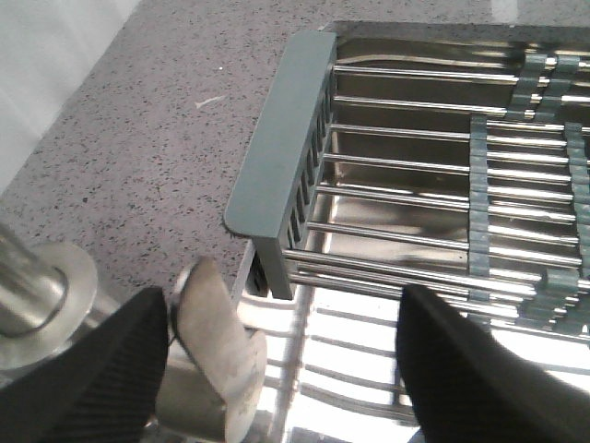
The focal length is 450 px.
[request] Which of the faucet lever at (217, 354) and the spot at (329, 135) is at the front, depth-wise?
[reply] That's the faucet lever at (217, 354).
[request] Where along the depth axis is the spot at (78, 420), counting from the camera?
[reply] Roughly 6.8 cm from the viewpoint.
[request] How far back from the lens is the spot at (320, 80)?
[reply] About 32.1 cm.
[request] How far from the faucet lever at (217, 354) is the spot at (63, 311)?
[reply] It's about 5.5 cm.
